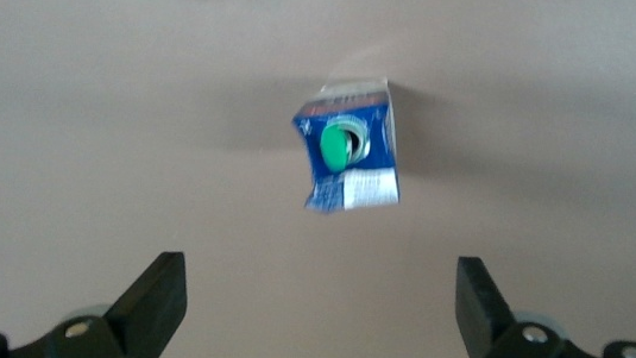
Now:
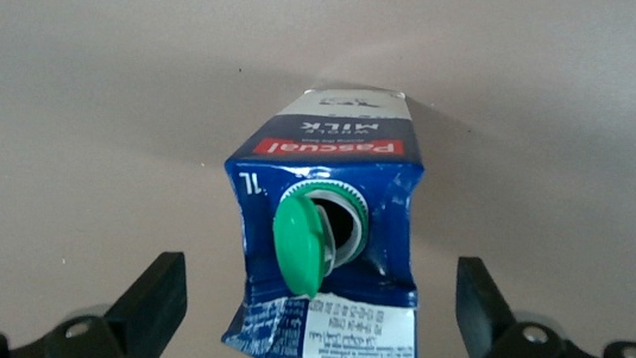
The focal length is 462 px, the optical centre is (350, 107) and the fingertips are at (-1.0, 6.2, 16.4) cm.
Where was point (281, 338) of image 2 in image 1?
[334, 196]
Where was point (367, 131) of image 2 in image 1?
[361, 98]
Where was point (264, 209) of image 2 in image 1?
[314, 141]
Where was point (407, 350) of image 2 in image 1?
[393, 191]
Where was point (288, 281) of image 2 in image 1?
[331, 168]
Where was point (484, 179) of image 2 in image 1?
[450, 129]
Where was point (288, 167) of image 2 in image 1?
[322, 119]
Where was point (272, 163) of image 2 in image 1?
[314, 118]
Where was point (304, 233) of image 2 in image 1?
[336, 140]
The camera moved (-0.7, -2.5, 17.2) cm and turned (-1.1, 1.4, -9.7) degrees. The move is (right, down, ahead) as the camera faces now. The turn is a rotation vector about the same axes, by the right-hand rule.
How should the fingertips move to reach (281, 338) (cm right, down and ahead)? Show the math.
Match in image 1: (334, 196)
Lens distortion: small
Without the rotation = (334, 196) rotated by (1.1, -1.4, 9.7) degrees = (309, 182)
Shift in y = 182 - 338 = -156 px
Pixels from centre = 182 - 107 = 75 px
Depth = (focal length * move down - pixels from centre * move ahead) / shift = (462 * (-2.5) - 75 * 17.2) / (-156) = (-1155 - 1290) / (-156) = -2445 / (-156) = 15.7 cm
Right of the camera = (x - centre x) * depth / focal length = (281 - 350) * 15.7 / 462 = -2.3 cm
Down from the camera = (y - centre y) * depth / focal length = (338 - 107) * 15.7 / 462 = 7.8 cm
From the fingertips = (right, down, depth) - fingertips = (-2.3, 7.8, 15.7) - (-1.0, 6.2, 16.4) = (-1.3, 1.6, -0.7) cm
Is that point where the fingertips would close? maybe
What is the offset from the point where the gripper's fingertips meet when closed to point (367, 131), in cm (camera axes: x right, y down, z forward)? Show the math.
Match in image 1: (361, 98)
Lens distortion: small
Without the rotation = (361, 98) rotated by (1.1, -1.4, 9.7) degrees = (352, 90)
Shift in y = 90 - 131 = -41 px
Pixels from centre = 90 - 107 = -17 px
Depth = (focal length * move down - pixels from centre * move ahead) / shift = (462 * (-2.5) - (-17) * 17.2) / (-41) = (-1155 - (-292.4)) / (-41) = -862.6 / (-41) = 21.0 cm
Right of the camera = (x - centre x) * depth / focal length = (367 - 350) * 21.0 / 462 = 0.8 cm
Down from the camera = (y - centre y) * depth / focal length = (131 - 107) * 21.0 / 462 = 1.1 cm
From the fingertips = (right, down, depth) - fingertips = (0.8, 1.1, 21.0) - (-1.0, 6.2, 16.4) = (1.8, -5.1, 4.6) cm
Is that point where the fingertips would close? no
